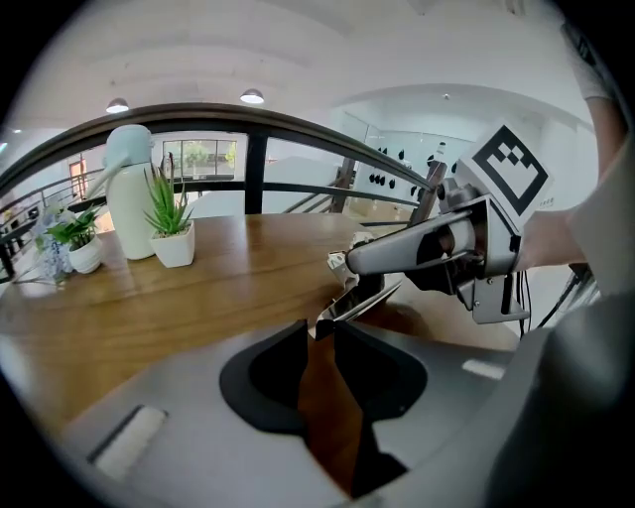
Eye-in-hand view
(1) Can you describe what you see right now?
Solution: A wooden table with small potted plants and a pale jug-like container stands by a dark railing, with a gripper in front and another hand-held device with a black-and-white marker to the right.
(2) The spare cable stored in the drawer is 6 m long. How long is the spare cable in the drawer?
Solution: 6 m
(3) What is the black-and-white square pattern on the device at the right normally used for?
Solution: Visual tracking by a camera
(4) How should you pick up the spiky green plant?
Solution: Grip its pot gently, keeping it upright
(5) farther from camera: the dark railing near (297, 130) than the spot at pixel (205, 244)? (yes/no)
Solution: yes
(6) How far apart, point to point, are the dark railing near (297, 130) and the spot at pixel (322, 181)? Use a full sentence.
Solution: The estimated distance from the spot at pixel (322, 181) to the dark railing near (297, 130) is 1.95 m.
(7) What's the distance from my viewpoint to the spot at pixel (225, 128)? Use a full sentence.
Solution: The camera is separated from the spot at pixel (225, 128) by 0.30 m.
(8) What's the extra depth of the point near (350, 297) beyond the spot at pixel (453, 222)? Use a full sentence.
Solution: Depth-wise, the point near (350, 297) exceeds the spot at pixel (453, 222) by 0.04 m.
